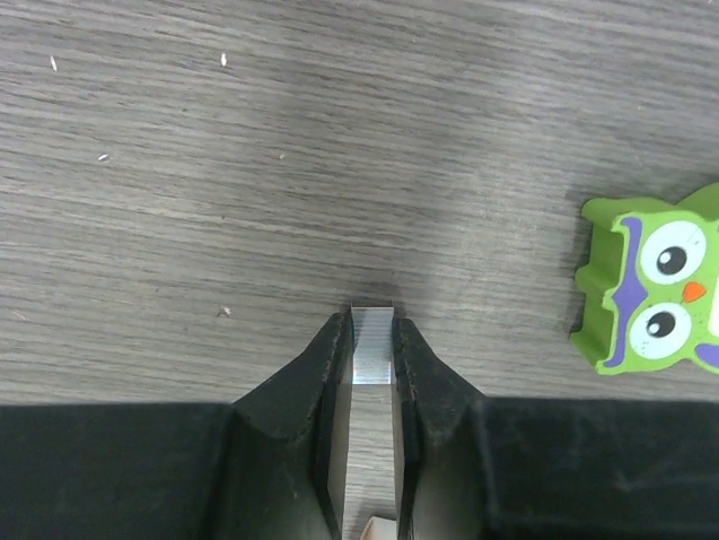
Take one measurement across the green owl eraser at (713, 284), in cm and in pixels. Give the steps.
Physical size ≈ 5.6 cm
Opposite edges: (713, 183), (713, 372)
Apparent size = 372 - 183 = 189 px
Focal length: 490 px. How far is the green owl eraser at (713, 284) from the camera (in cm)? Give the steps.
Depth = focal length · physical size / apparent size = 490 · 5.6 / 189 = 14.5 cm
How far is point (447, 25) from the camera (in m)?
0.125
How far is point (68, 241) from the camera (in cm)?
13.9
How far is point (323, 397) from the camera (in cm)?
8.5
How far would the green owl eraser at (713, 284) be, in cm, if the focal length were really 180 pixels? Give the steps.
Depth = focal length · physical size / apparent size = 180 · 5.6 / 189 = 5.3 cm
